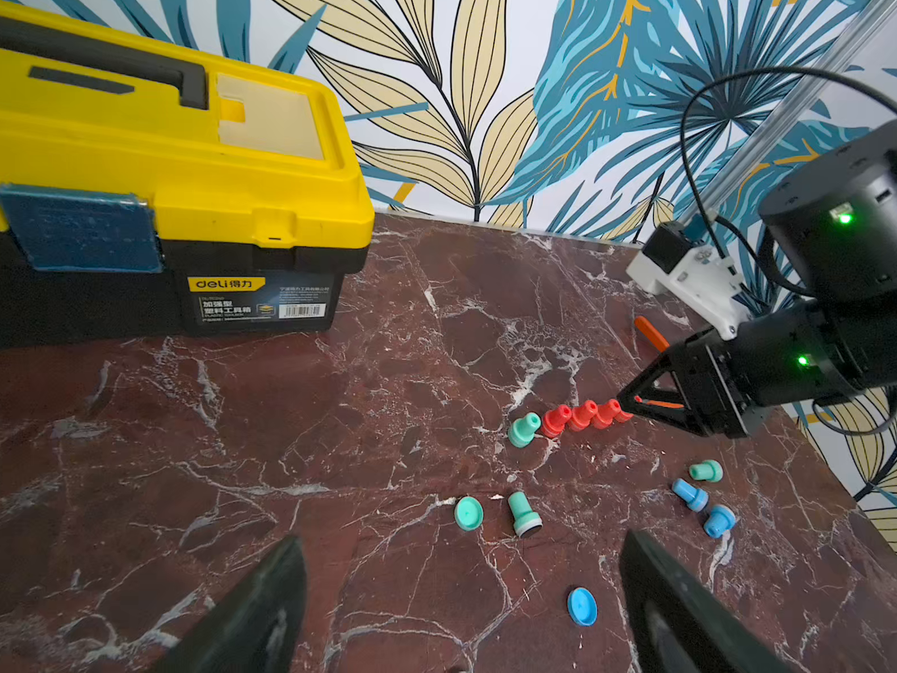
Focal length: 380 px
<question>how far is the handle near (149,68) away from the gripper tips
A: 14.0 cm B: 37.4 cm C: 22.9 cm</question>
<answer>B</answer>
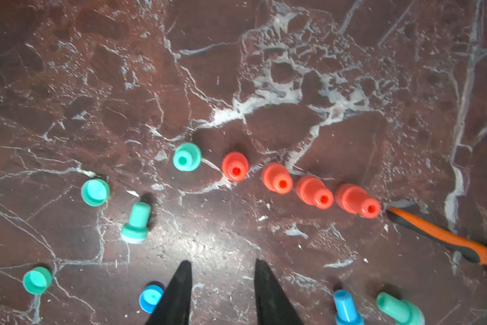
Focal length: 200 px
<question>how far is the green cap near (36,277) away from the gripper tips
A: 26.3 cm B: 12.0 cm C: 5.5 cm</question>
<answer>A</answer>
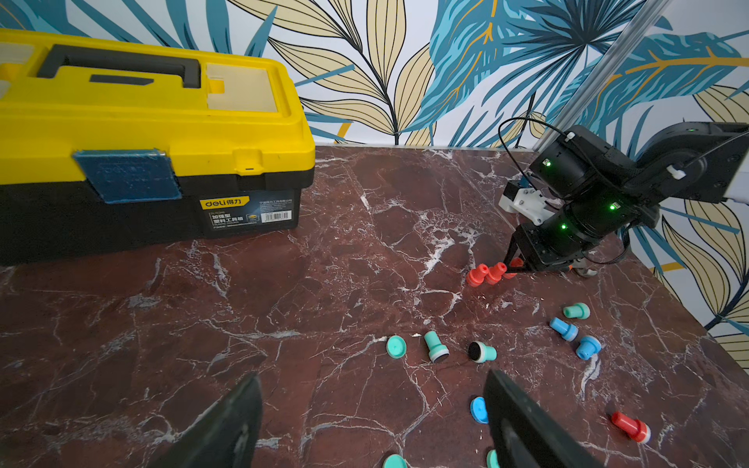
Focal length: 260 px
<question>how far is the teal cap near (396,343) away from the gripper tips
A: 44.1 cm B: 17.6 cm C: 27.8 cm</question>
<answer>C</answer>
